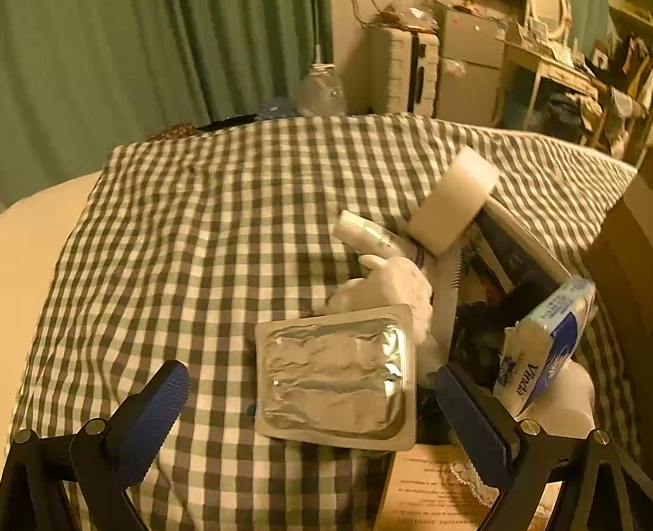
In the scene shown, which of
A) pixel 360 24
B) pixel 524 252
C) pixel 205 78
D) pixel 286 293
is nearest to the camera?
pixel 524 252

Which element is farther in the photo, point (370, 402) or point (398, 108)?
point (398, 108)

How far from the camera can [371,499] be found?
0.13m

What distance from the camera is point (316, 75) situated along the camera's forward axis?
1168 mm

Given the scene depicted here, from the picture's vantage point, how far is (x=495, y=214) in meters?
0.16

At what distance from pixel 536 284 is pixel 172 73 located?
186.6 cm

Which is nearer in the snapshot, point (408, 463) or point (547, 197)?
point (408, 463)

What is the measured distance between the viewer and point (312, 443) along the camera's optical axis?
5.24 inches

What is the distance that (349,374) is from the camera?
13.5 cm

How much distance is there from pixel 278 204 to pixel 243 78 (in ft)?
5.83

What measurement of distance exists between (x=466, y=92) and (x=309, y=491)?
1778 mm

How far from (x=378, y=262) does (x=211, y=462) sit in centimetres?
14.9

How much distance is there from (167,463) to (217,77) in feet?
6.47

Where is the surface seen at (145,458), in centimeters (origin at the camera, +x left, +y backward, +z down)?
(5.1, -6.1, 5.5)

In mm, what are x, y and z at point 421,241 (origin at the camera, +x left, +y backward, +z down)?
(-64, -197, -17)

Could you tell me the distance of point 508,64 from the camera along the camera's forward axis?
134.5 cm

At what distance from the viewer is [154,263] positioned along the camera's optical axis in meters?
0.22

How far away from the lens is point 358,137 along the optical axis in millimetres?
291

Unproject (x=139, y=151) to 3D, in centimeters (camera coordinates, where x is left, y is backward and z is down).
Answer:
(22.7, -29.9, -14.4)

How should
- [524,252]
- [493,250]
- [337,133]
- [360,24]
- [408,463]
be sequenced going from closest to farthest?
1. [408,463]
2. [524,252]
3. [493,250]
4. [337,133]
5. [360,24]

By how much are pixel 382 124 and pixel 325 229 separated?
0.15m

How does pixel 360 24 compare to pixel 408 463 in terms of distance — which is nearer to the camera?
pixel 408 463

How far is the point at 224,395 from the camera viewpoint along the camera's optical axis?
0.535 feet
